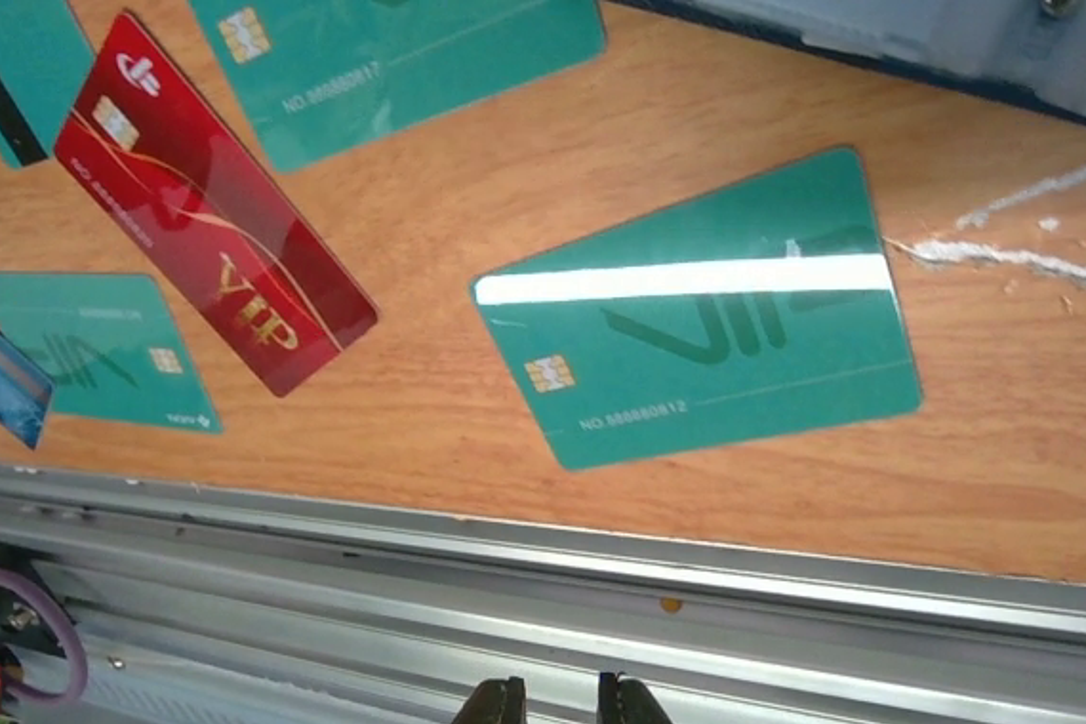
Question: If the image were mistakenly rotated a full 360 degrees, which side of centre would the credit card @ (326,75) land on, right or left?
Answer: Left

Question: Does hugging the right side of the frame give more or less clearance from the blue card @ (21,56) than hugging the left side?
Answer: More

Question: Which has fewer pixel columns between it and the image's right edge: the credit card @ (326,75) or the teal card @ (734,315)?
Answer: The teal card

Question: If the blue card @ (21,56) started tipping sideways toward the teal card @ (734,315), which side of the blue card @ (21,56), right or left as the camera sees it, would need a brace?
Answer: Right

